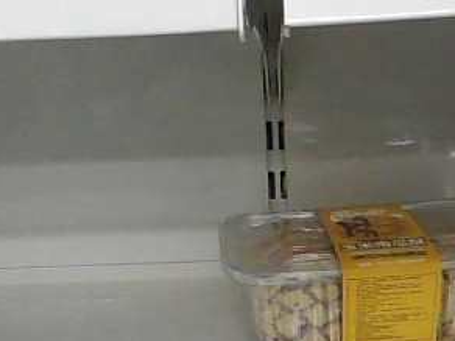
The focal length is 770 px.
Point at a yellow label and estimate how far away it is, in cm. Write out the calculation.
Pixel: (390, 263)
Edges: (343, 286), (439, 278)
Apparent span = sqrt((439 - 343)^2 + (286 - 278)^2) = 96 px
Physical span ≈ 7.0 cm
Depth = focal length * physical span / apparent span = 770 * 7.0 / 96 = 56.1 cm
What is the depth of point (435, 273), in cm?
55.8
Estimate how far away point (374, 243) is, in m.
0.588
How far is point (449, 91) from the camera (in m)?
0.714
